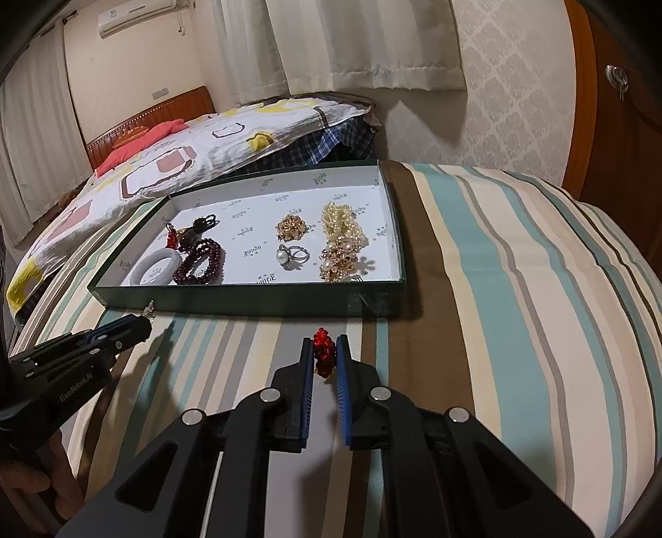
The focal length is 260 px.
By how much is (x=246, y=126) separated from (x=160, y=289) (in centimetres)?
78.6

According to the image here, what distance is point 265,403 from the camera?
2.72 inches

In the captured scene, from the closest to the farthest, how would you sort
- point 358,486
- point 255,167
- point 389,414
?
1. point 389,414
2. point 358,486
3. point 255,167

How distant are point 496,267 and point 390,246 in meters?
0.10

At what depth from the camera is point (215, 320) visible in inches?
7.39

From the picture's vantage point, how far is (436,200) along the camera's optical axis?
0.26m

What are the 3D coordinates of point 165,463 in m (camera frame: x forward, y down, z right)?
(0.044, 0.047, -0.041)

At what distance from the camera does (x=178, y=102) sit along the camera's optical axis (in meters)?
1.75

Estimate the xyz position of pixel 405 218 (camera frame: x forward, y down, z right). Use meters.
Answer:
(0.241, -0.066, 0.082)

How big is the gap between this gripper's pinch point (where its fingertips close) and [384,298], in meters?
0.05

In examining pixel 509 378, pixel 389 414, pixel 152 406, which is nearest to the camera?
pixel 389 414

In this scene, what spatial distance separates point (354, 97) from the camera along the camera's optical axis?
79.6 centimetres

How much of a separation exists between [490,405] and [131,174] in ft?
3.19

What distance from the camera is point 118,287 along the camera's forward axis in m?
0.18

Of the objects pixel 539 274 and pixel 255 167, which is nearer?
pixel 539 274

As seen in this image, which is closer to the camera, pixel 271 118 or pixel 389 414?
pixel 389 414

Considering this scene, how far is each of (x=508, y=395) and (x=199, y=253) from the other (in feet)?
0.96

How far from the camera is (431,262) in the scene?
0.639 feet

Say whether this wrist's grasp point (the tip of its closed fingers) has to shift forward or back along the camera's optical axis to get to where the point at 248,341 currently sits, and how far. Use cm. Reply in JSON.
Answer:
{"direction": "forward", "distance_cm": 4.2}

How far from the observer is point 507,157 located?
52.9 centimetres

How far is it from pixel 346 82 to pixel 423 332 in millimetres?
915

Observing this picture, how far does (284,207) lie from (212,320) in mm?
169

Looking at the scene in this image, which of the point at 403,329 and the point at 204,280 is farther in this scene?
the point at 204,280

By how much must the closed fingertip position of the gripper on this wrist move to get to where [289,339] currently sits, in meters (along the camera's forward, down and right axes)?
(0.039, 0.001, -0.024)

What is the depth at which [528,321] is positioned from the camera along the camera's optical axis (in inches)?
5.55

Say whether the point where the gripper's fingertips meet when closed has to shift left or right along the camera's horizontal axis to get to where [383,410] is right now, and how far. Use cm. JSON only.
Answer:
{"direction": "right", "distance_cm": 1.7}

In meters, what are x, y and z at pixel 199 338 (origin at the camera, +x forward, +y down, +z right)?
(0.178, 0.042, -0.096)
